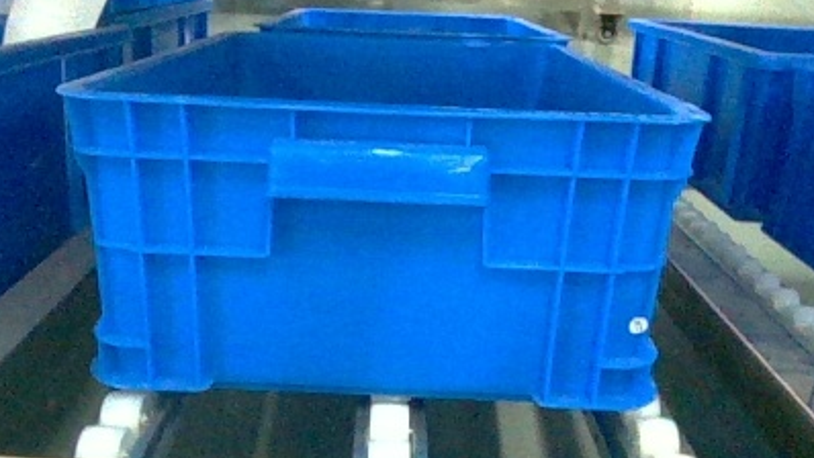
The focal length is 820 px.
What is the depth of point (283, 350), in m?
0.441
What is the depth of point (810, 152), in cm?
72.4
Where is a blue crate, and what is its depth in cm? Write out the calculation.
Position in the image: (332, 213)
Edges: (90, 204), (668, 230)
Apparent size = √((668 - 90)² + (230 - 204)²) = 579 px
Physical size ≈ 29.1 cm
Distance from the camera = focal length × physical size / apparent size = 820 × 29.1 / 579 = 41.2 cm
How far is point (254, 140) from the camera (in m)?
0.389
